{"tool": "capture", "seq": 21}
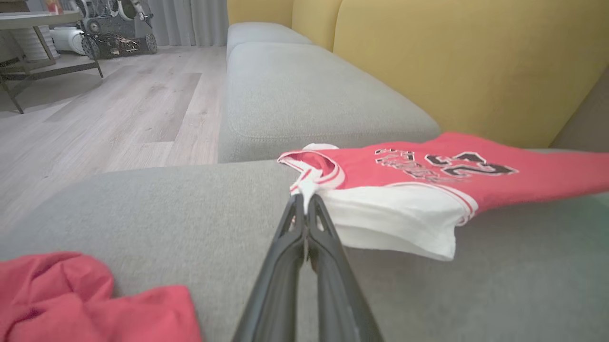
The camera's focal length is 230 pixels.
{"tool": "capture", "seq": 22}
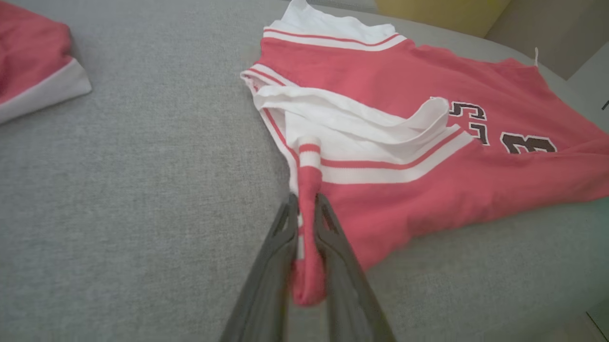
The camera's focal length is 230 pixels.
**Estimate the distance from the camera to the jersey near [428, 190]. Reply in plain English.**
The distance between the camera and the jersey near [428, 190] comes out to 14 cm.

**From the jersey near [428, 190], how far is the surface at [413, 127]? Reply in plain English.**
Taking depth into account, the jersey near [428, 190] and the surface at [413, 127] are 4 cm apart.

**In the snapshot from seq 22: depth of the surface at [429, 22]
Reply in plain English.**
The z-distance from the camera to the surface at [429, 22] is 58 cm.

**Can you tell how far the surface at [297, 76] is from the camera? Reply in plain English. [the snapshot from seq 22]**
Seen from the camera, the surface at [297, 76] lies at a depth of 19 cm.

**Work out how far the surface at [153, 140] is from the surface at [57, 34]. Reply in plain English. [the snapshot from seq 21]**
The straight-line distance between the surface at [153, 140] and the surface at [57, 34] is 245 cm.

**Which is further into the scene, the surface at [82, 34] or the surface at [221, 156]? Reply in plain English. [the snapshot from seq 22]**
In terms of distance to the camera, between the surface at [82, 34] and the surface at [221, 156] the larger belongs to the surface at [82, 34].

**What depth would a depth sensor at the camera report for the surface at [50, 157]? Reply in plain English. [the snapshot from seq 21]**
The distance from the camera to the surface at [50, 157] is 90 cm.

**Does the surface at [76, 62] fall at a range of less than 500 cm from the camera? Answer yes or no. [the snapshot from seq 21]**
yes

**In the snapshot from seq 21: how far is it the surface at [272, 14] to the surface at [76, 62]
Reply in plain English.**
As the crow flies, the surface at [272, 14] to the surface at [76, 62] is 191 cm.

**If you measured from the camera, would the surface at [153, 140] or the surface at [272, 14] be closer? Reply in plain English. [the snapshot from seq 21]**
Out of the surface at [153, 140] and the surface at [272, 14], closest to the camera is the surface at [153, 140].

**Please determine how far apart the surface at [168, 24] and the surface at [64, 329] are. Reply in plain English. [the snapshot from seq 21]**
Measured point to point, the surface at [168, 24] and the surface at [64, 329] are 364 cm apart.

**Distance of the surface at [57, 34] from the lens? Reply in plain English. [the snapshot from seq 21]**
Seen from the camera, the surface at [57, 34] lies at a depth of 214 cm.

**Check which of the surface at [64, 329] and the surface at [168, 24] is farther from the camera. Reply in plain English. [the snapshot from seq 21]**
Given the surface at [64, 329] and the surface at [168, 24], the farther one from the lens is the surface at [168, 24].

